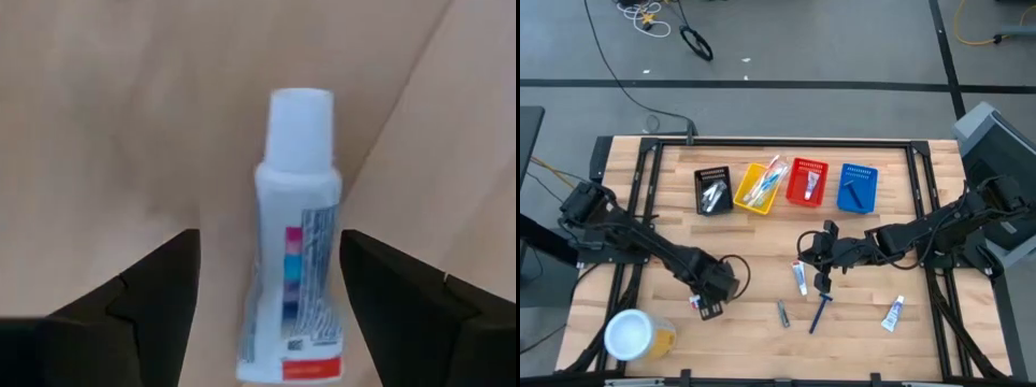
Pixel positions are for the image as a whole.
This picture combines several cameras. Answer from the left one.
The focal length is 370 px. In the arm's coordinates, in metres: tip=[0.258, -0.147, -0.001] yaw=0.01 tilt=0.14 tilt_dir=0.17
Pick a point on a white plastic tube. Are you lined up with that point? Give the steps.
White plastic tube: pixel (296, 238)
Spot straight below the gripper: (273, 249)
Error right in the picture ~ 0.003 m
Error up in the picture ~ 0.009 m
Picture right, in the arm's axes = (cos(yaw), sin(yaw)) = (cos(0.01), sin(0.01)) = (1.000, 0.010)
Picture up, in the arm's axes = (-sin(yaw), cos(yaw)) = (-0.010, 1.000)
Move = error right * picture right + error up * picture up = 0.003 * (1.000, 0.010) + 0.009 * (-0.010, 1.000) = (0.003, 0.009) m
Goal = tip + move = (0.258, -0.147) + (0.003, 0.009) = (0.261, -0.138) m
Distance to move = sqrt(0.003**2 + 0.009**2) = 0.009 m
Lined up (within 0.02 m)? 0.009 < 0.02, so yes
